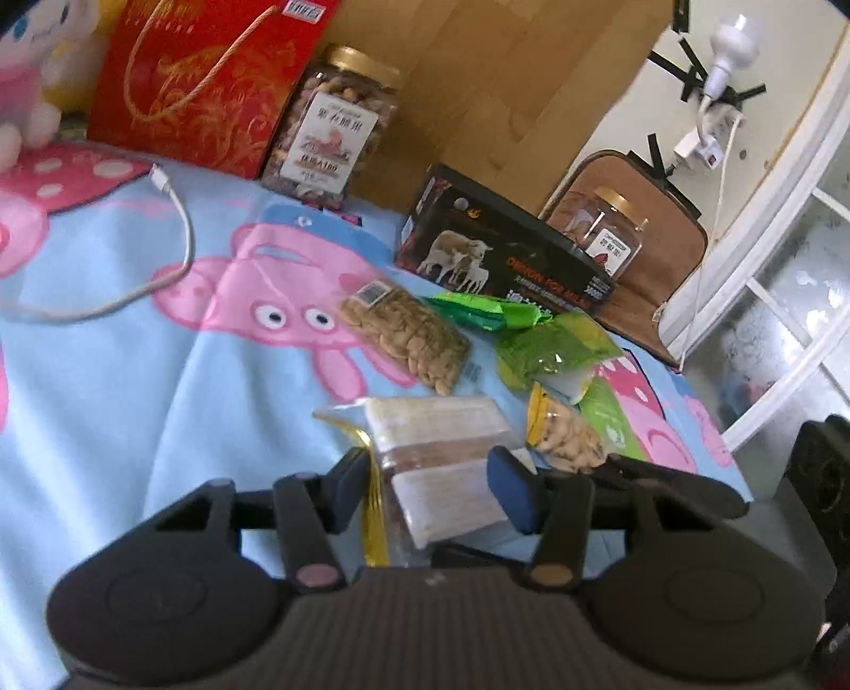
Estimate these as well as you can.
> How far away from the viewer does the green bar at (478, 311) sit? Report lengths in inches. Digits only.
10.9
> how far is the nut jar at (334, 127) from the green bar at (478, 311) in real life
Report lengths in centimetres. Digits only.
21.0
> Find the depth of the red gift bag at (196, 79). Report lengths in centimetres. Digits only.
22.9
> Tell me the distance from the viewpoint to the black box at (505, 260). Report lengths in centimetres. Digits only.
32.7
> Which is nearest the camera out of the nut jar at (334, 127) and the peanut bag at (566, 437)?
peanut bag
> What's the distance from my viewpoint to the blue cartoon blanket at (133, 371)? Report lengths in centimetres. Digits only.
12.8
